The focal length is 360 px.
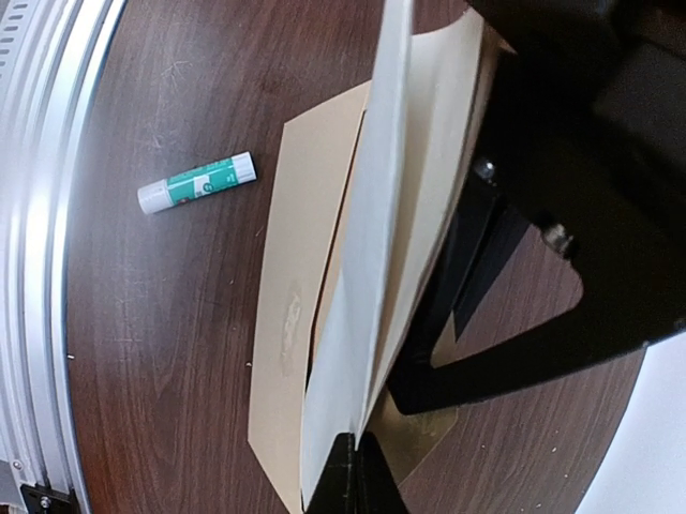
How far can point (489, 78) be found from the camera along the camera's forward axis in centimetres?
6.0

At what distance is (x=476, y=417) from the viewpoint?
326mm

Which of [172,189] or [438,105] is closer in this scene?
[438,105]

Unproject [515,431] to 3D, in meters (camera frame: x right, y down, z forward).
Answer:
(0.187, 0.197, 0.345)

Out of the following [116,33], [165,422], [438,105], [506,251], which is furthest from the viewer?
[165,422]

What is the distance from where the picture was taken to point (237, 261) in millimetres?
253

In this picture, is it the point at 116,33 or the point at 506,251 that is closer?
the point at 506,251

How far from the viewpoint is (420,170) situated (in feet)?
0.245

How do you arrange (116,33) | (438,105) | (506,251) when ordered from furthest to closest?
(116,33) > (506,251) > (438,105)

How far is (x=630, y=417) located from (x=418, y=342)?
597 mm

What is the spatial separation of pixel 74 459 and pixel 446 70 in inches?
15.62

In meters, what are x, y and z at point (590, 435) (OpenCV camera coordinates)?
(0.343, 0.256, 0.392)

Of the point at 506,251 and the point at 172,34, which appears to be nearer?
the point at 506,251

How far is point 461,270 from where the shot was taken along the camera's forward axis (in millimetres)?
85

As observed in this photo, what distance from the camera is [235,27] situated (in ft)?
0.748

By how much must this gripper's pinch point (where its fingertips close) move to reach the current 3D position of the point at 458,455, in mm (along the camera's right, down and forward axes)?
(113, 156, 237)

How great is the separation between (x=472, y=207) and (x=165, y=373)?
26.1 centimetres

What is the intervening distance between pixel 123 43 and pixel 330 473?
30.1cm

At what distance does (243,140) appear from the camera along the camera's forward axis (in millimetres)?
243

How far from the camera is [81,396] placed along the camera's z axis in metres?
0.233

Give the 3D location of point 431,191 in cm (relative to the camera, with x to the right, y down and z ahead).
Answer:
(1.7, -1.3, 7.2)

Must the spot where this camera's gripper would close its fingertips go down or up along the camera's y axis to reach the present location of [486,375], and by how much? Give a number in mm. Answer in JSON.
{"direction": "up", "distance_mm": 30}

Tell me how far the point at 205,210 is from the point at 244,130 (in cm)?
6.4

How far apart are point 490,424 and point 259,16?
0.432 m

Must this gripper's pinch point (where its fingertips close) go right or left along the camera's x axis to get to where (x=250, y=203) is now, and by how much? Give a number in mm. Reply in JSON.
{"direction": "left", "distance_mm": 71}

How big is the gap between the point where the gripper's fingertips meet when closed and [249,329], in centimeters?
18.5

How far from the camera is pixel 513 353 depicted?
0.060 m
